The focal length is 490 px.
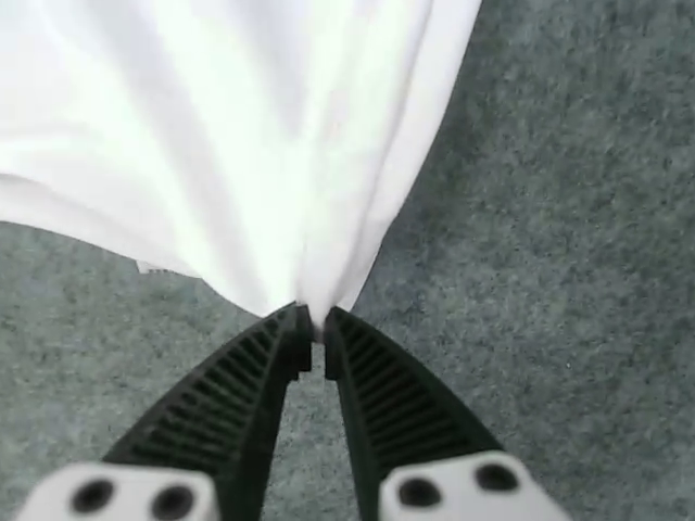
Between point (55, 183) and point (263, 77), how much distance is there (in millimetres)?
60

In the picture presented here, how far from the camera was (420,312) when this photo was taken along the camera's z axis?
147 mm

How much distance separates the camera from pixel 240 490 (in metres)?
0.08

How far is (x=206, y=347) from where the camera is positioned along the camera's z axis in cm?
15.0

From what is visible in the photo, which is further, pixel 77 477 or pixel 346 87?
pixel 346 87

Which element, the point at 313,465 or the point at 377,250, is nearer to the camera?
the point at 377,250

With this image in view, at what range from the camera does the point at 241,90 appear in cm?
12.5

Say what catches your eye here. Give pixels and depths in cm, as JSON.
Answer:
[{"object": "white shirt", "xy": [251, 130], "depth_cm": 12.9}]

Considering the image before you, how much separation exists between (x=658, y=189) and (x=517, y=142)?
0.04m

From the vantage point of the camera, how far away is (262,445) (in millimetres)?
95

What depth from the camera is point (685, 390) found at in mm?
157

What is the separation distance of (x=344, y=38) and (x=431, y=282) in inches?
2.77

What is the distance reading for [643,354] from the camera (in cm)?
15.3

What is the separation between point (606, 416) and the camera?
0.16 metres

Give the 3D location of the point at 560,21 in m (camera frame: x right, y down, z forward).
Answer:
(0.054, -0.057, 0.121)

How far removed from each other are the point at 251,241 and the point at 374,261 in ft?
0.12

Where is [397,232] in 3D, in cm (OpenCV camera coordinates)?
(1.6, -0.6, 13.9)
